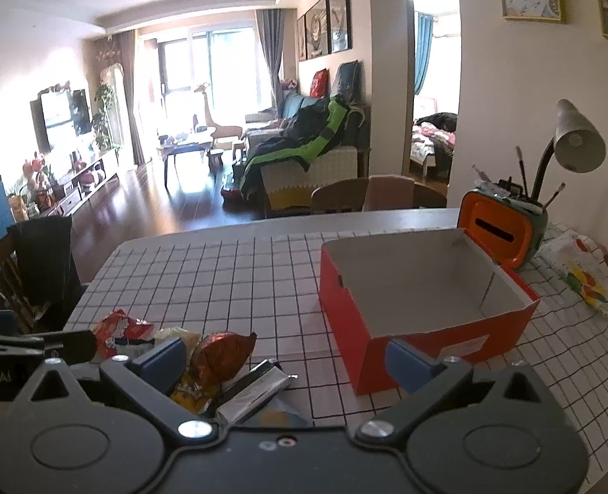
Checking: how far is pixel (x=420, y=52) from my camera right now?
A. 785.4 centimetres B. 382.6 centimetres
B

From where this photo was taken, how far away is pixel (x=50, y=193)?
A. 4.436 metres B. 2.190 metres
B

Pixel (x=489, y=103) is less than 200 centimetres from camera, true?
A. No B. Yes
B

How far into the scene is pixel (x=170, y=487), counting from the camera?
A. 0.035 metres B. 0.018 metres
A

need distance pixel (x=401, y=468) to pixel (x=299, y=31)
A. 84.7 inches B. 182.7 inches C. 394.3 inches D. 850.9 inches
B

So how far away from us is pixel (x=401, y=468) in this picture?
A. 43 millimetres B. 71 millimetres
A

